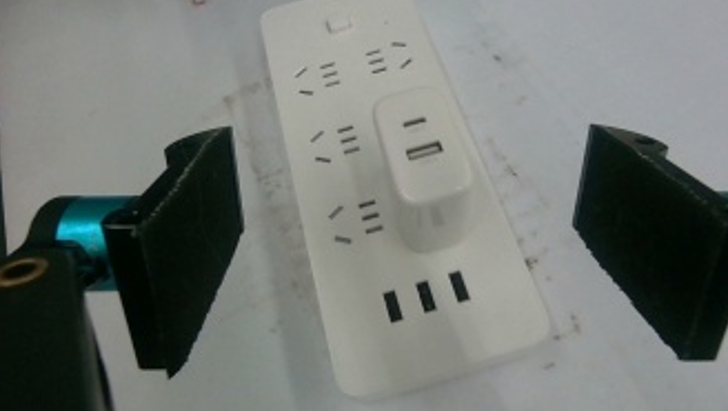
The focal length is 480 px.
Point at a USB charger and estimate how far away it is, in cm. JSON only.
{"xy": [422, 174], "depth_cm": 16.4}
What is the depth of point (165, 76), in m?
0.304
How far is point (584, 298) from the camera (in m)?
0.213
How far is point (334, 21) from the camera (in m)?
0.267
